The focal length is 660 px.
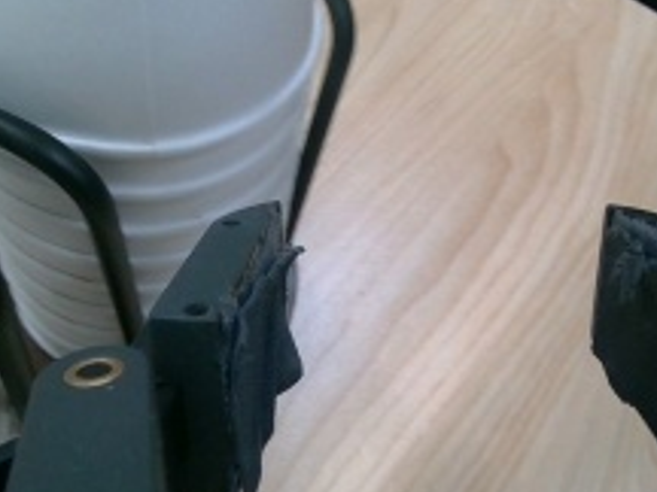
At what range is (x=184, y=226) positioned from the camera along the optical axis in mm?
157

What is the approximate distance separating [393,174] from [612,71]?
0.177 metres

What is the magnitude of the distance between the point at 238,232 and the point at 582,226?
0.826ft

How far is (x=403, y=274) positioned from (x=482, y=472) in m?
0.085

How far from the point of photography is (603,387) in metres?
0.261

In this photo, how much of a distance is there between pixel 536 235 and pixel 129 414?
26.4 cm

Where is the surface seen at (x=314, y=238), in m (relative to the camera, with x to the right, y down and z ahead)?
(-0.005, -0.003, 0.279)

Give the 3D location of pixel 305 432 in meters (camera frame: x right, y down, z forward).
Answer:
(-0.008, 0.065, 0.232)

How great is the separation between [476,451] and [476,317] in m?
0.057

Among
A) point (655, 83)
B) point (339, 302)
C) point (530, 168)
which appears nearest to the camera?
point (339, 302)

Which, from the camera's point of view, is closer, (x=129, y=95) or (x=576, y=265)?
(x=129, y=95)

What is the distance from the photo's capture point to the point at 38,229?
0.158m

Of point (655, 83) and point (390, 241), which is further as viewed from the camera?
point (655, 83)

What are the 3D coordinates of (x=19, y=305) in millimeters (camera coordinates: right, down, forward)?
(-92, 18, 204)

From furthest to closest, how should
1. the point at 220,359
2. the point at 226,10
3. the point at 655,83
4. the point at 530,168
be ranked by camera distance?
the point at 655,83 > the point at 530,168 > the point at 226,10 > the point at 220,359

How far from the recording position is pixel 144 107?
0.416ft

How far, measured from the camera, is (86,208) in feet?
0.435

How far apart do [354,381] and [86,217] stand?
0.136 metres

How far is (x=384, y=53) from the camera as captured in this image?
358mm

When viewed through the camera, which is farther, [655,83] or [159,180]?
[655,83]

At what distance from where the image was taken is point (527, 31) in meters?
0.394

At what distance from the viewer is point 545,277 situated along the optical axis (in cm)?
28.8

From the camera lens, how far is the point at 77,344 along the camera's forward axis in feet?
0.664
